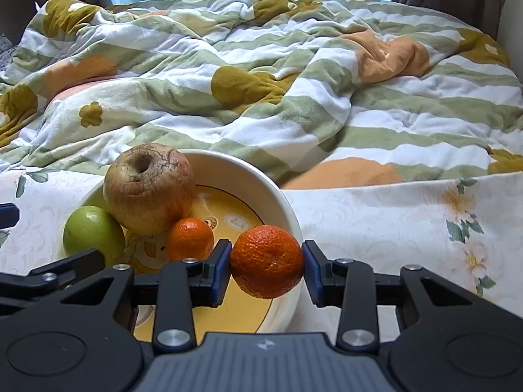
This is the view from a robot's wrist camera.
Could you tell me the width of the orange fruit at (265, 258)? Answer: 3.0 centimetres
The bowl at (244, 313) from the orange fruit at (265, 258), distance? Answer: 10.1 centimetres
